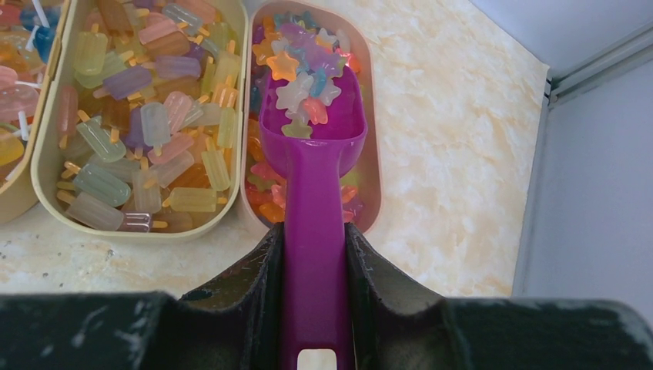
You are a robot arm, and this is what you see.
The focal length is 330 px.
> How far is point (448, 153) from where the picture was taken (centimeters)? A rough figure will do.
34 centimeters
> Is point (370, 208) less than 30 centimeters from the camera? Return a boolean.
True
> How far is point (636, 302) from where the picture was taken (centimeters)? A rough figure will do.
28 centimeters
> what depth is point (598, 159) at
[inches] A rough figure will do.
15 inches
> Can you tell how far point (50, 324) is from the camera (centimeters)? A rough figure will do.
3 centimeters
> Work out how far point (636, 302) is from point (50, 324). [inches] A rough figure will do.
16 inches
